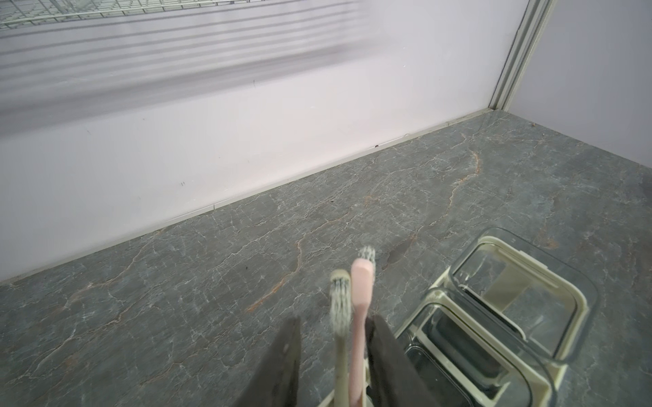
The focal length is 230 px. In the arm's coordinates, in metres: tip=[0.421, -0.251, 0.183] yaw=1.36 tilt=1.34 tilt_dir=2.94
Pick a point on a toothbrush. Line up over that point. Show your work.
Toothbrush: pixel (363, 267)
Where the gripper would land: (329, 330)
Gap right in the picture ≈ 0.016 m
Gap up in the picture ≈ 0.019 m
Picture right, in the arm's axes = (cos(yaw), sin(yaw)) = (cos(1.36), sin(1.36)) = (0.209, 0.978)
Picture up, in the arm's axes = (-sin(yaw), cos(yaw)) = (-0.978, 0.209)
Move = gap right · picture right + gap up · picture up = 0.016 · (0.209, 0.978) + 0.019 · (-0.978, 0.209) = (-0.015, 0.020) m
Target = tip + move = (0.421, -0.251) + (-0.015, 0.020) = (0.406, -0.231) m
Distance to move = √((-0.015)² + 0.020²) = 0.025 m
Already lined up (within 0.02 m)? 0.025 ≥ 0.02, so no
